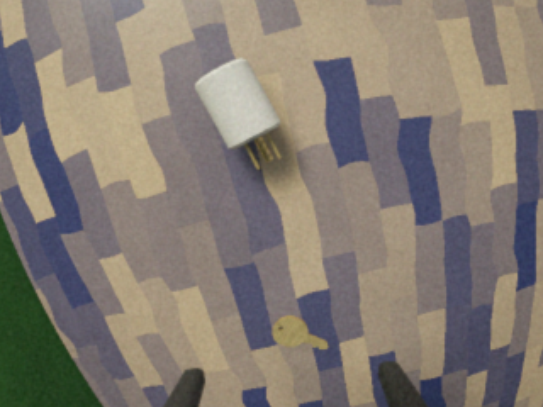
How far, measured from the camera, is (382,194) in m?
0.23

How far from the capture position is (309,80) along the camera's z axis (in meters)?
0.21

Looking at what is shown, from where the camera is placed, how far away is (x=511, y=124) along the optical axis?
21.2cm

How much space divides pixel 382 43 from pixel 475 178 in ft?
0.35

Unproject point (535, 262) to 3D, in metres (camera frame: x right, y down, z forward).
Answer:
(0.210, 0.038, 0.237)

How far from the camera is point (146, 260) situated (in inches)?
9.40

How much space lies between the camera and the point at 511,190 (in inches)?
8.80

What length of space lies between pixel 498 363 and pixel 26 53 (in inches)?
17.69

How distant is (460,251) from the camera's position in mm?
236

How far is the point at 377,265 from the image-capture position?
23.9 cm

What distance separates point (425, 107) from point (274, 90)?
93 millimetres

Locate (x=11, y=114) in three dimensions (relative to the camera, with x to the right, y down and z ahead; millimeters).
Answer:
(-182, -71, 211)

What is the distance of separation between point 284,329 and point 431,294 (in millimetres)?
112

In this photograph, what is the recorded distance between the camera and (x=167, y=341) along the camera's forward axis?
25.6 cm

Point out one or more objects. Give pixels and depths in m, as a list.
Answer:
- plug (240,107): 0.179 m
- key (296,333): 0.249 m
